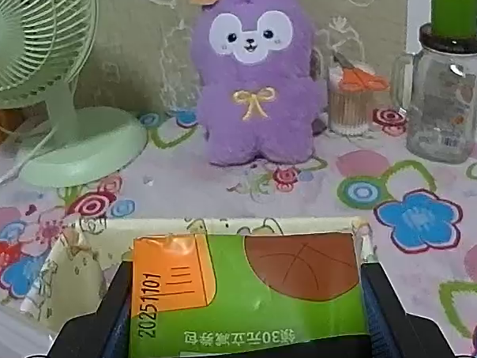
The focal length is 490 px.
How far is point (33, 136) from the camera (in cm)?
58.5
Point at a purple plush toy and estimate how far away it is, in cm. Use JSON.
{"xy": [260, 104], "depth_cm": 50.1}
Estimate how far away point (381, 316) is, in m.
0.093
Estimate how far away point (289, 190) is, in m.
0.486
